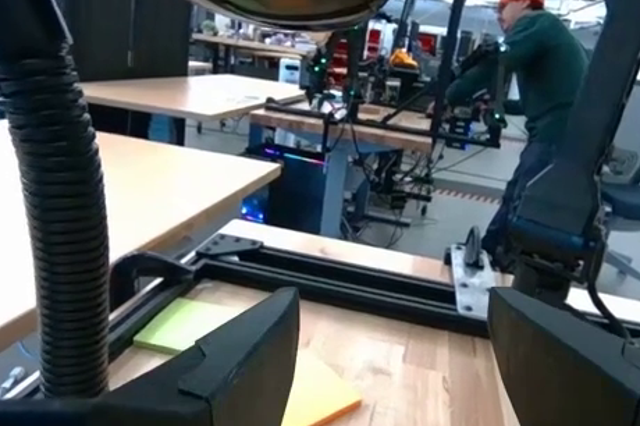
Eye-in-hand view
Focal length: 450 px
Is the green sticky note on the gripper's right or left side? Left.
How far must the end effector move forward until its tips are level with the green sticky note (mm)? 269 mm from the fingertips.
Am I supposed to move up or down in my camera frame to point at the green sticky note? Direction: down.
